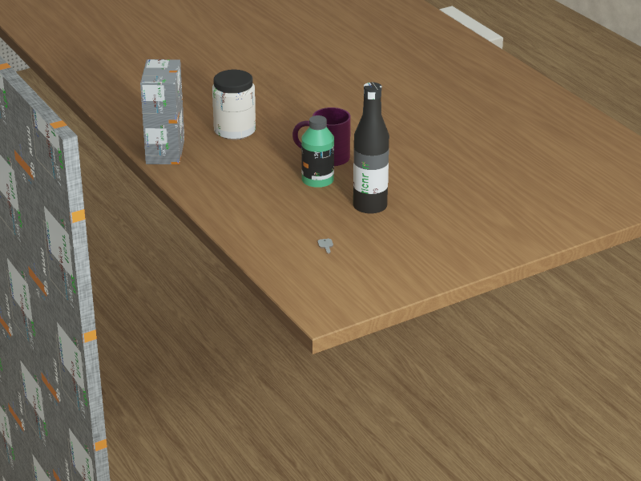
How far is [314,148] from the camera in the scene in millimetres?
2718

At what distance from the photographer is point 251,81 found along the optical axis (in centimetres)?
286.7

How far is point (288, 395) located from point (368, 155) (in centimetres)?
115.5

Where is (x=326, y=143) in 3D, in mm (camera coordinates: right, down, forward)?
(11, -169, 2718)

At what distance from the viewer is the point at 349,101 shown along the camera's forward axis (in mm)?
3036

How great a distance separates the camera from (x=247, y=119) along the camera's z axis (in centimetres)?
288.6

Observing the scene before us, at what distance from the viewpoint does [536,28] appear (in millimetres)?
5358

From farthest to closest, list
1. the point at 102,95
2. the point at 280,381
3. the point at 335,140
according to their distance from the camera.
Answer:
the point at 280,381
the point at 102,95
the point at 335,140

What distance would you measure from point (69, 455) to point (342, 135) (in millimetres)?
796

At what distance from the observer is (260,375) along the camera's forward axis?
371.2cm

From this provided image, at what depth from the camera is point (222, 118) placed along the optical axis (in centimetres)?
288.0

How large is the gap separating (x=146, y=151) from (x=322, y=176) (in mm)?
330

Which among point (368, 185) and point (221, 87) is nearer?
point (368, 185)

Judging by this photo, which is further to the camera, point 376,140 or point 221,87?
point 221,87

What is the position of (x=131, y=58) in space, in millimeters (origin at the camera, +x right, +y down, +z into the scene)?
(-389, -374, 3193)

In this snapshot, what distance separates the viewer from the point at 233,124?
288.1cm

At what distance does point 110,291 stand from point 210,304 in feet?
0.882
